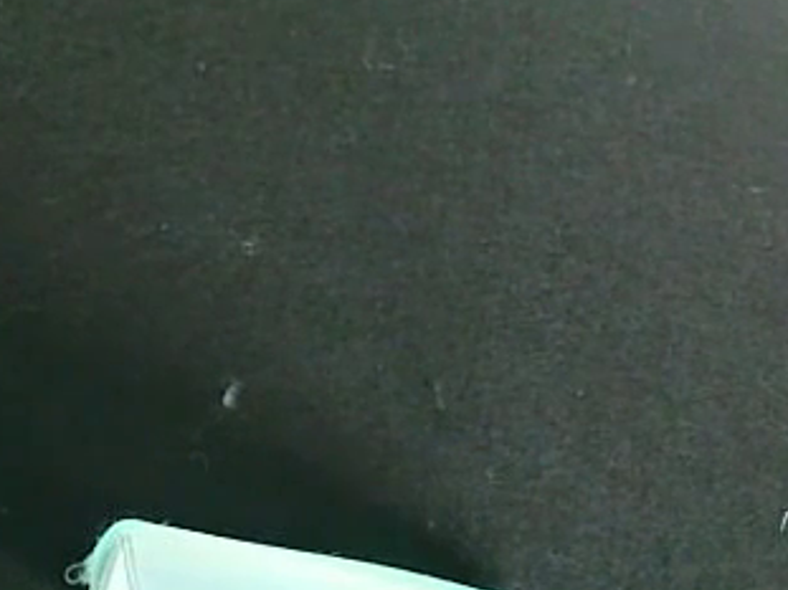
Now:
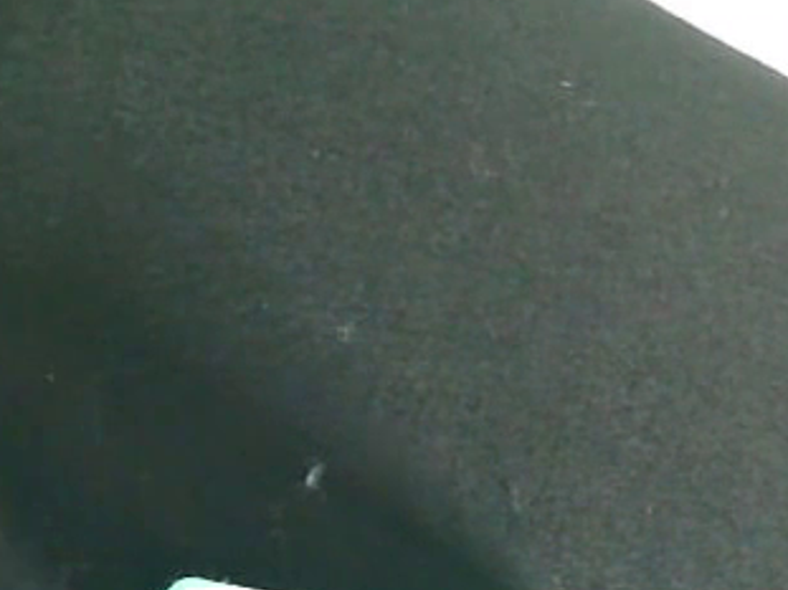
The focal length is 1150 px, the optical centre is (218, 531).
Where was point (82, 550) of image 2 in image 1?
[4, 495]
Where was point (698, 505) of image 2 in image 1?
[630, 384]
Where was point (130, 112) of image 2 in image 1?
[2, 42]
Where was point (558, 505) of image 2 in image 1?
[486, 399]
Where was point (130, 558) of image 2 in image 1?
[54, 498]
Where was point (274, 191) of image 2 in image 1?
[160, 107]
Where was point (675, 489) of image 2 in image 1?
[605, 371]
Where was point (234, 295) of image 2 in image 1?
[130, 219]
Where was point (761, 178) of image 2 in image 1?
[665, 40]
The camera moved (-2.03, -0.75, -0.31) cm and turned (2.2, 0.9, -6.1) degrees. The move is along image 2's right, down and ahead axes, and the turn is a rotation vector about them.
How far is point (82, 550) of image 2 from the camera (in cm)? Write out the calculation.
In image 1: (4, 495)
Lens distortion: small
Corrected for the turn = (4, 495) rotated by (-2.2, -0.9, 6.1) degrees = (-12, 515)
Shift in x = -12 − 82 = -94 px
Pixels from centre = -12 − 218 = -230 px
Depth = (focal length × move right − pixels from centre × move ahead) ÷ shift = (1150 × (-2.03) − (-230) × (-0.31)) ÷ (-94) = (-2334.5 − 71.3) ÷ (-94) = -2405.8 ÷ (-94) = 25.6 cm
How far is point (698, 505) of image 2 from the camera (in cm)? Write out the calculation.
In image 1: (630, 384)
Lens distortion: small
Corrected for the turn = (630, 384) rotated by (-2.2, -0.9, 6.1) degrees = (619, 472)
Shift in x = 619 − 698 = -79 px
Pixels from centre = 619 − 218 = 401 px
Depth = (focal length × move right − pixels from centre × move ahead) ÷ shift = (1150 × (-2.03) − 401 × (-0.31)) ÷ (-79) = (-2334.5 − (-124.31)) ÷ (-79) = -2210.19 ÷ (-79) = 28.0 cm
